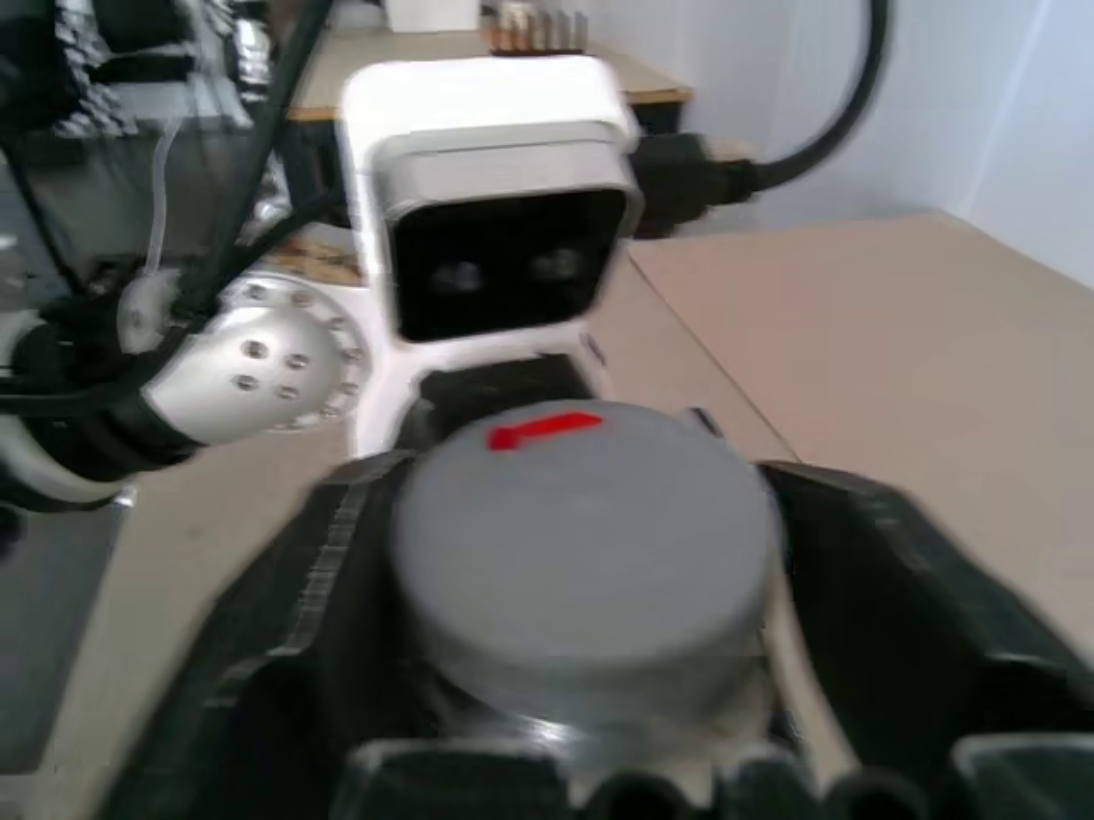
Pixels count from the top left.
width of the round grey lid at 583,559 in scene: 4.1cm
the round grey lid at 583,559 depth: 7.3cm
